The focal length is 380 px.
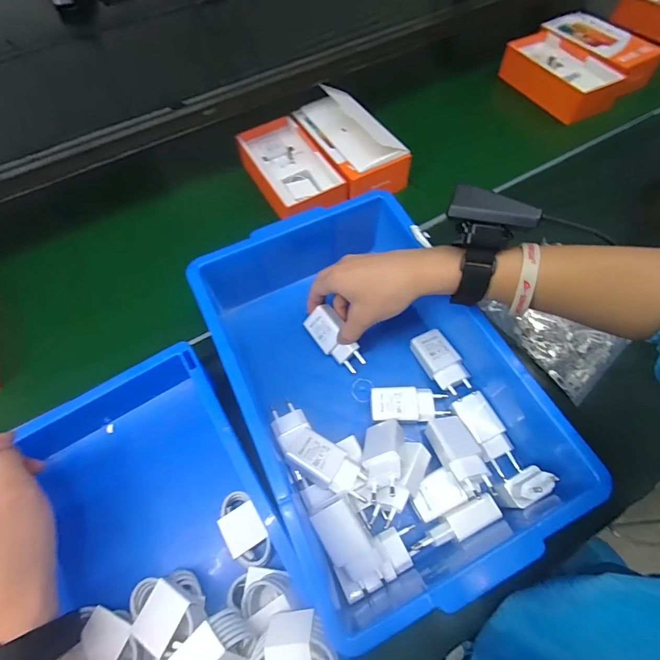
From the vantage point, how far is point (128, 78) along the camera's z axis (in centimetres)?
120.8

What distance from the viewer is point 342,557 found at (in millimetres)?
312

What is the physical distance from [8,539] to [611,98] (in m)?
0.94

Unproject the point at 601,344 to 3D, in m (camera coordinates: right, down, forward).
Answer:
(0.314, 0.017, 0.435)

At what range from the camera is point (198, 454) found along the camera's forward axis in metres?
0.39

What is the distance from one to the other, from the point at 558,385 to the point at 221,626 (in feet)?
1.31

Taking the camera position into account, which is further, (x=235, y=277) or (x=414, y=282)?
(x=235, y=277)

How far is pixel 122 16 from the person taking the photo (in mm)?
980

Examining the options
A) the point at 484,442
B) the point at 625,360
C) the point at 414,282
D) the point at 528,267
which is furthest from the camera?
the point at 625,360

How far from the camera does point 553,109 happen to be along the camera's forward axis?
0.63 metres

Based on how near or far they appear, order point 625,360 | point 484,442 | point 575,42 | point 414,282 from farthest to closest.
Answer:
1. point 575,42
2. point 625,360
3. point 484,442
4. point 414,282

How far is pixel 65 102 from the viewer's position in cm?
115.5

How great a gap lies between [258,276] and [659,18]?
0.93 metres

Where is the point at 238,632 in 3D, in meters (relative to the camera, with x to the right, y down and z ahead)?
(-0.066, 0.219, 0.271)

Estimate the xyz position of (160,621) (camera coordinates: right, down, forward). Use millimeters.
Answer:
(-128, 220, 284)

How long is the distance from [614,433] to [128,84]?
1.55m

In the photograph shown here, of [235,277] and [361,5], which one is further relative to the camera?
[361,5]

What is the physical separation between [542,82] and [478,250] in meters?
0.54

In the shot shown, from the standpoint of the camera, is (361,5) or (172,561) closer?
(172,561)

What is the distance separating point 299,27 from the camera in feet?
3.47

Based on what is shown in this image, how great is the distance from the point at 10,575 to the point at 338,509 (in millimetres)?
227

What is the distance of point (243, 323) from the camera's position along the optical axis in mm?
456

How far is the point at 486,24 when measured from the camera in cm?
112.1
